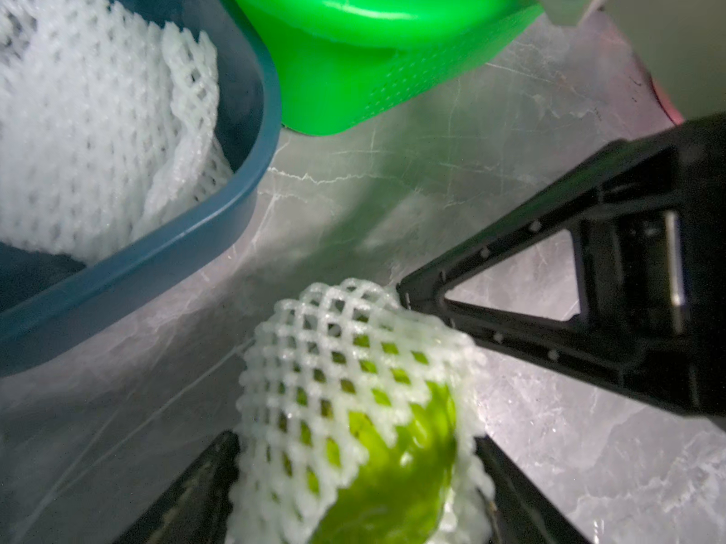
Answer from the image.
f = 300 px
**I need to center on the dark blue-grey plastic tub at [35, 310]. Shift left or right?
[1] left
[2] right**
[1] left

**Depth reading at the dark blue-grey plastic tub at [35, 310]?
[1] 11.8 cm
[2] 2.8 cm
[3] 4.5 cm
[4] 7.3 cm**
[4] 7.3 cm

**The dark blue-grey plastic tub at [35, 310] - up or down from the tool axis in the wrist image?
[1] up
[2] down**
[1] up

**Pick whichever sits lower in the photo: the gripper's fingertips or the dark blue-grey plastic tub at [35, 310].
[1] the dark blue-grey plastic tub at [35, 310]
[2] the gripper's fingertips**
[2] the gripper's fingertips

